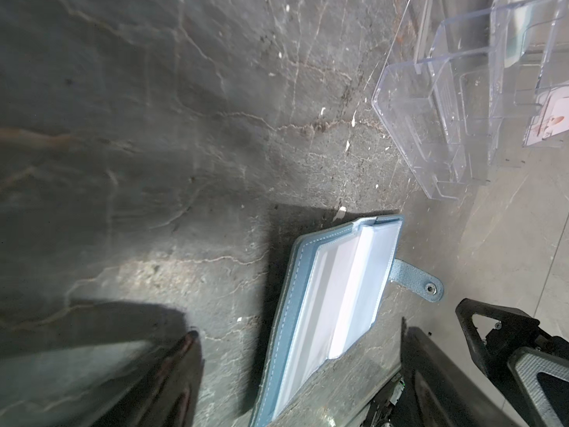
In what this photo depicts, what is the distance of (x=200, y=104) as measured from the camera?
0.261 ft

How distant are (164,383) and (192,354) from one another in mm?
17

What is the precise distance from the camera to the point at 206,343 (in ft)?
0.363

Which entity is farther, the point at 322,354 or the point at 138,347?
the point at 322,354

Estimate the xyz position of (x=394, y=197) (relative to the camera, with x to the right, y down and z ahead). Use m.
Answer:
(0.093, -0.013, 0.214)

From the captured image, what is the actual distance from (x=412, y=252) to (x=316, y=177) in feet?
0.779

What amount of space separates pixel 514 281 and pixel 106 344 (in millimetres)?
800

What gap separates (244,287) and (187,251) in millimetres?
33

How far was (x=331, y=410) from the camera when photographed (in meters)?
0.254

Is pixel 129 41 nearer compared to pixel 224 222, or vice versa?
pixel 129 41

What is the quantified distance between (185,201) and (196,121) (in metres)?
0.024

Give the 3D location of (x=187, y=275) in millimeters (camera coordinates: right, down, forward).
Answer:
(-33, 20, 95)

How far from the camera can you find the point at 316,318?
14.9cm

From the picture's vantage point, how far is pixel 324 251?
12.7cm

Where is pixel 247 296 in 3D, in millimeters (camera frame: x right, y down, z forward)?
(-16, 34, 119)

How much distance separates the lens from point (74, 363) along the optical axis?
0.079 meters

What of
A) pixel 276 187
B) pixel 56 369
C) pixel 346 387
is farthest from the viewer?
pixel 346 387

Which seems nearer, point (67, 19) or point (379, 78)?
point (67, 19)

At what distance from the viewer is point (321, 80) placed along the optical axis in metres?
0.112

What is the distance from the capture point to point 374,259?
0.195 m

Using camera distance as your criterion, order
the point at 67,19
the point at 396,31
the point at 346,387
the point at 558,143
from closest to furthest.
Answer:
1. the point at 67,19
2. the point at 396,31
3. the point at 346,387
4. the point at 558,143

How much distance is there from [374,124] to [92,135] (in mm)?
140

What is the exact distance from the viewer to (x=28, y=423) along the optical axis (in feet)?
0.249
